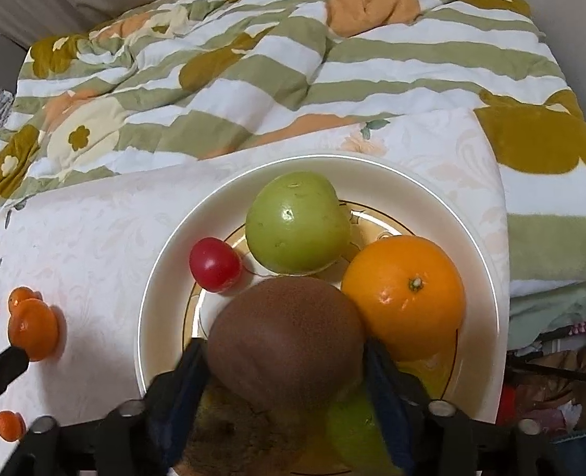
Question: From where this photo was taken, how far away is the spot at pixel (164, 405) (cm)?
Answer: The depth is 6.8 centimeters.

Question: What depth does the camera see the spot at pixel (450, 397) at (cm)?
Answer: About 13.1 centimeters.

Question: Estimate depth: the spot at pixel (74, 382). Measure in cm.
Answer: Maybe 20.4 centimeters.

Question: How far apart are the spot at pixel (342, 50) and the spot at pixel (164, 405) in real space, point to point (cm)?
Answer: Around 63.1 centimeters, point to point.

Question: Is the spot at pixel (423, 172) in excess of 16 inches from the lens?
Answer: no

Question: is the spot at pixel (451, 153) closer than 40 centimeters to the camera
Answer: yes

